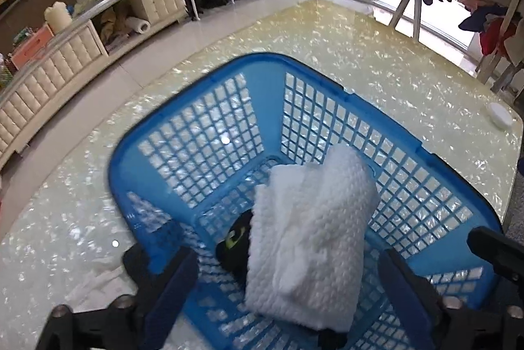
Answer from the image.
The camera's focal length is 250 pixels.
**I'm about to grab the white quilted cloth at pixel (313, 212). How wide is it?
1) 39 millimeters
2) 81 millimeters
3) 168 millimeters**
2) 81 millimeters

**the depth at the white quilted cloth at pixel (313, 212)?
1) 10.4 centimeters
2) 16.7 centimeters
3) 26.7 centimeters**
2) 16.7 centimeters

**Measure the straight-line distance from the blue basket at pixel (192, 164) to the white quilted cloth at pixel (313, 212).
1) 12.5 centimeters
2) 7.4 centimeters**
1) 12.5 centimeters

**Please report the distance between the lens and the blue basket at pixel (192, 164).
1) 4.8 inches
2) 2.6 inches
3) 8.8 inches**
3) 8.8 inches

